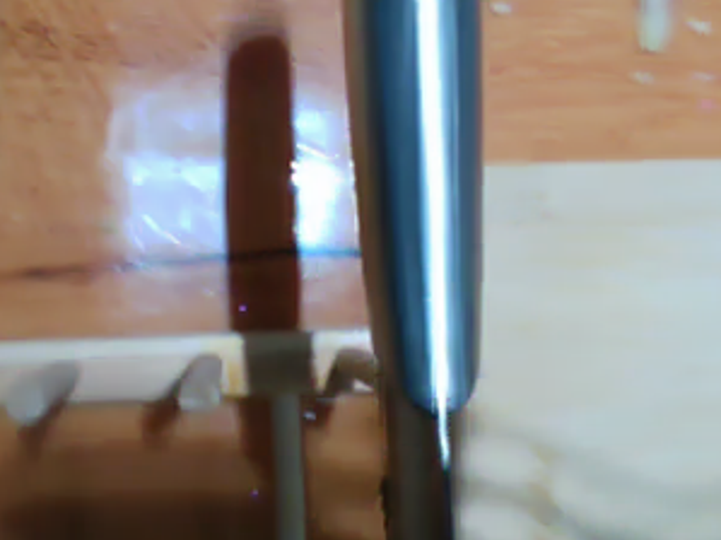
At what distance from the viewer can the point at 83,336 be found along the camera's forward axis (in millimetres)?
331

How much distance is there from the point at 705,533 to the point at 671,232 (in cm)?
9.3

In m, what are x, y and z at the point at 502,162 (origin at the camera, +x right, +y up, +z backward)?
(0.044, 0.034, -0.355)

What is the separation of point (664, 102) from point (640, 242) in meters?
0.050

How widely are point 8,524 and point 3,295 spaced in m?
0.071

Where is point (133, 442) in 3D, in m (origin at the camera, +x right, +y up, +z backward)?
(-0.070, -0.054, -0.333)

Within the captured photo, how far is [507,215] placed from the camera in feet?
1.106

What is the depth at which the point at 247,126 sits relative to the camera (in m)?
0.342

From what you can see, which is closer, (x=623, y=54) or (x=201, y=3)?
(x=201, y=3)

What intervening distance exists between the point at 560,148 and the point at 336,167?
2.82 inches

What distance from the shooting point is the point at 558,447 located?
339 millimetres

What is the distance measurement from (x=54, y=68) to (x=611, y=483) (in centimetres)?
21.3

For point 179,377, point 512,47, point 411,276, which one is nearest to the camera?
point 411,276

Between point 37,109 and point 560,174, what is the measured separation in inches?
6.32

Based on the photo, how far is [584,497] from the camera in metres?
0.340

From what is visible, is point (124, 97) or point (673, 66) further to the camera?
point (673, 66)

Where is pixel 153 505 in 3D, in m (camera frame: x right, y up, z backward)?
(-0.065, -0.074, -0.333)

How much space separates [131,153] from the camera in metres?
0.335

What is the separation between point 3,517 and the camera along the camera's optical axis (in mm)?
325

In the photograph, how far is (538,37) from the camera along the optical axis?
1.174 feet

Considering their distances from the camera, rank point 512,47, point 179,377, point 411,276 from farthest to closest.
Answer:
point 512,47 > point 179,377 > point 411,276

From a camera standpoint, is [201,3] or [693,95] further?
[693,95]

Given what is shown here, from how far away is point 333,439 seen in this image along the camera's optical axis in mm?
342
